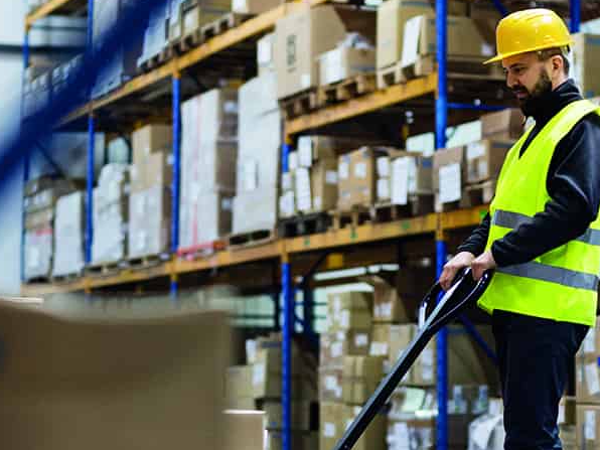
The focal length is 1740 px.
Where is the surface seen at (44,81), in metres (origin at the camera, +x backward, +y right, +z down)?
(-2.47, -0.36, -0.20)

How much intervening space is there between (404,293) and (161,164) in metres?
3.71

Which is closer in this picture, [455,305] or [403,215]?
[455,305]

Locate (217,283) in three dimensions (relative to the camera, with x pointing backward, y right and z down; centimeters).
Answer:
(-1718, -81, 58)

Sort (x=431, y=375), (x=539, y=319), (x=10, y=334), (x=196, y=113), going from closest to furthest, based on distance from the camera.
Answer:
(x=10, y=334)
(x=539, y=319)
(x=431, y=375)
(x=196, y=113)

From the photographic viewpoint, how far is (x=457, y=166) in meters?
11.1

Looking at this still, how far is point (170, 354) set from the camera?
2304 mm

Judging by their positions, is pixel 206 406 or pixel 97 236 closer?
pixel 206 406

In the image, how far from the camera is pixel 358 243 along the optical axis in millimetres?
12835

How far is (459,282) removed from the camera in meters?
5.62

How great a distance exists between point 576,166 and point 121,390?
11.3 feet

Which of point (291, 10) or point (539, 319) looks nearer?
point (539, 319)

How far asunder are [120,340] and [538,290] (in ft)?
11.0

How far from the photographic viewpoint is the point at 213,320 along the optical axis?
2.31 m

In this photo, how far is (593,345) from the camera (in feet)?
31.8

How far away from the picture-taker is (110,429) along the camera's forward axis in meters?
2.26

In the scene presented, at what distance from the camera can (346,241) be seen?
41.3 ft

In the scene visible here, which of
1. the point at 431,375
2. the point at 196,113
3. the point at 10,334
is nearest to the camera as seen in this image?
the point at 10,334

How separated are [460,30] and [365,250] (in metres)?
3.07

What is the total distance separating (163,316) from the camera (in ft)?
7.51

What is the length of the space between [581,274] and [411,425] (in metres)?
6.64

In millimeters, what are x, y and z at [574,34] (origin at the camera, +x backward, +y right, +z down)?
(-10310, 1620, -1124)

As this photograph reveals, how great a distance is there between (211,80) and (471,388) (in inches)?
228
